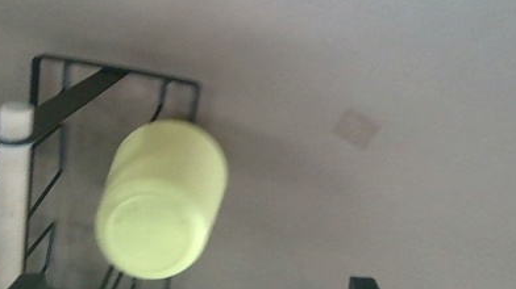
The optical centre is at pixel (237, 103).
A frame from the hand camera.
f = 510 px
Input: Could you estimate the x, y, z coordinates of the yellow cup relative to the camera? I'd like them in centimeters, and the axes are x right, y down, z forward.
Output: (-3.7, 3.8, 27.3)
